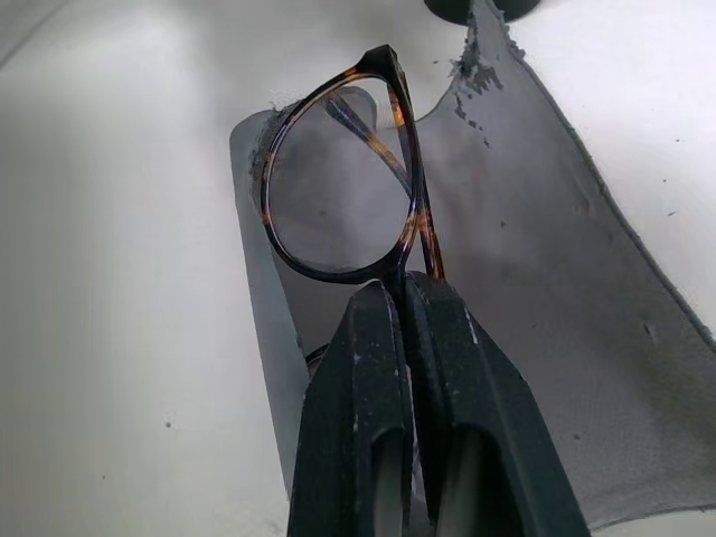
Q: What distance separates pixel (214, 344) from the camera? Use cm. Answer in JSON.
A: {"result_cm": 15.3}
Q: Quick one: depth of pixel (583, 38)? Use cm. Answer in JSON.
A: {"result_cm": 19.2}
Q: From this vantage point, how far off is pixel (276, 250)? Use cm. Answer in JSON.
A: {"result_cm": 13.9}
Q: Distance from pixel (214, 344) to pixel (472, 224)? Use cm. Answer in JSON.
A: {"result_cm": 9.9}
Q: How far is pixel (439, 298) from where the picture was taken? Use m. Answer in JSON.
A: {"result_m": 0.077}
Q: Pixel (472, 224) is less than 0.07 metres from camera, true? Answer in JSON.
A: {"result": false}
